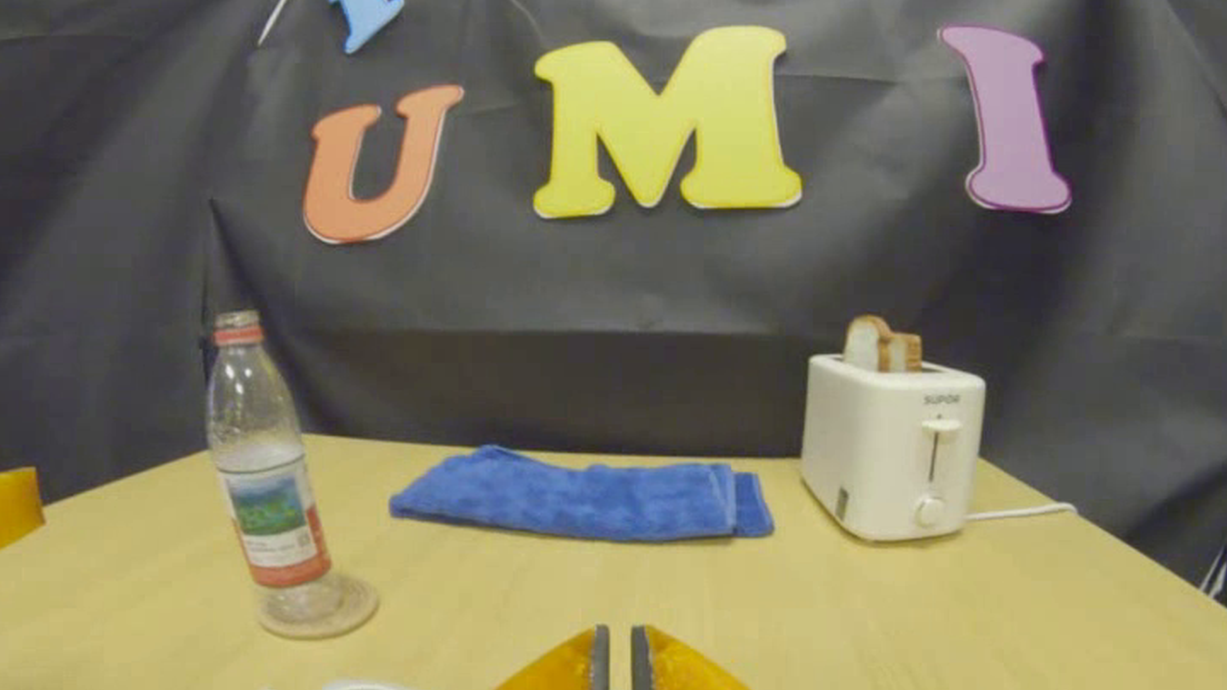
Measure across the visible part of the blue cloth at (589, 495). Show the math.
Physical span ≈ 37.5 cm
Endpoints: (412, 483), (768, 509)
Span in pixels = sqrt((768 - 412)^2 + (509 - 483)^2) = 357 px
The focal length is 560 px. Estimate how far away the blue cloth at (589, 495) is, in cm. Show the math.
Depth = focal length * physical span / span in pixels = 560 * 37.5 / 357 = 58.8 cm
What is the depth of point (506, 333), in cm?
78.7
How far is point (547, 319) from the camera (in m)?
0.76
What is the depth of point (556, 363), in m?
0.78
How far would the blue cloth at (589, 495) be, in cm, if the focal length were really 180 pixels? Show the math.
Depth = focal length * physical span / span in pixels = 180 * 37.5 / 357 = 18.9 cm
